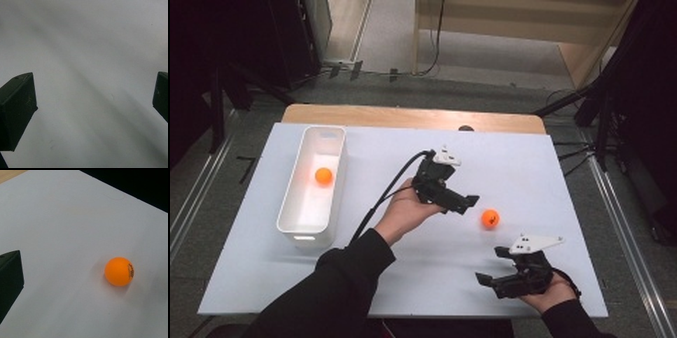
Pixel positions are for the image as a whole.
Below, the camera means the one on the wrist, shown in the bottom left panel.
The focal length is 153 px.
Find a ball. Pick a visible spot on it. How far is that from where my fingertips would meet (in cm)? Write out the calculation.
Where the fingertips would meet: at (93, 256), depth ≈ 11.2 cm
Ball: at (119, 271), depth ≈ 19.6 cm
Ahead = object depth - fingertip depth = 19.6 - 11.2 = 8.4 cm
Right of the fingertips ≈ 4.1 cm
Down from the fingertips ≈ 2.1 cm
Total distance = √(ahead² + right² + down²) = √(8.4² + 4.1² + 2.1²) = 9.6 cm
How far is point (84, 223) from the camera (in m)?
0.285
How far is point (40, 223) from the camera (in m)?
0.268
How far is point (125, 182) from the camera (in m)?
0.404
